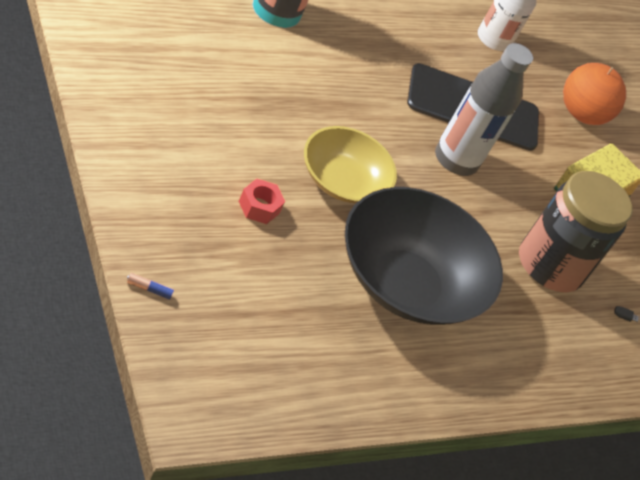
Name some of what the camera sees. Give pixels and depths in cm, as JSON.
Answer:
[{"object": "bowl", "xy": [422, 256], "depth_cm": 147.7}, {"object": "bottle", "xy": [484, 112], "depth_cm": 150.7}]

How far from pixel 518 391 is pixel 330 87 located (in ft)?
1.366

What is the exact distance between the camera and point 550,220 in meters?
1.465

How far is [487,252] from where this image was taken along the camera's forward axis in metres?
1.460

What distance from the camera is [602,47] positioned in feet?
5.957

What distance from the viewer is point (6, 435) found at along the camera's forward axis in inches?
75.63

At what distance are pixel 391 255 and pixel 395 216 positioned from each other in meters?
0.042

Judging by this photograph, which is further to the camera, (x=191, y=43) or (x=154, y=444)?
(x=191, y=43)

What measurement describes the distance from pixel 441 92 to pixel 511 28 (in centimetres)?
14.2

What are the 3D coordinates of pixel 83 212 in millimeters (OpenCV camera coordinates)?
(-232, -27, 1393)

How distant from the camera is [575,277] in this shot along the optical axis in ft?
4.889

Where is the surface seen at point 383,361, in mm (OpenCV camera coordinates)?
(62, 118, 1378)

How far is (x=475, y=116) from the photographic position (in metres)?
1.516

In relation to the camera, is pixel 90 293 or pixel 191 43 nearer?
pixel 191 43

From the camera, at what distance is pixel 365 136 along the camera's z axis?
1.529 metres

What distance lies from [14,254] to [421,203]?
847 mm

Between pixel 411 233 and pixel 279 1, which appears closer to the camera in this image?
pixel 411 233

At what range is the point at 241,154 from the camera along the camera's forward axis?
4.885 ft
